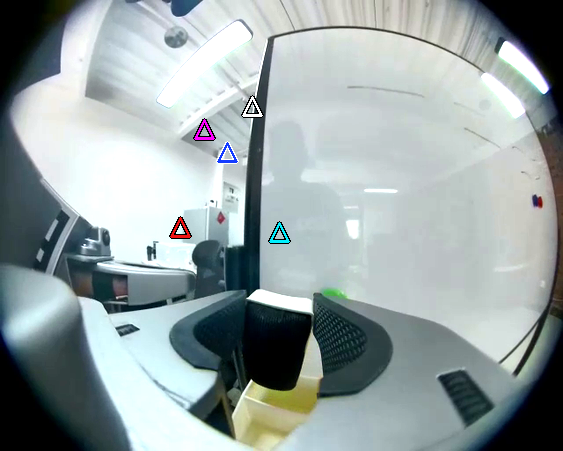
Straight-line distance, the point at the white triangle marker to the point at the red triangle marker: 2.17 meters.
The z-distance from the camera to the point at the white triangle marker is 1.37 meters.
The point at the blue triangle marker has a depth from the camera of 2.62 meters.
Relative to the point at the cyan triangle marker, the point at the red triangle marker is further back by 1.84 meters.
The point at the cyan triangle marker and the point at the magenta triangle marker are 2.91 meters apart.
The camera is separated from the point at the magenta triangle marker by 1.95 meters.
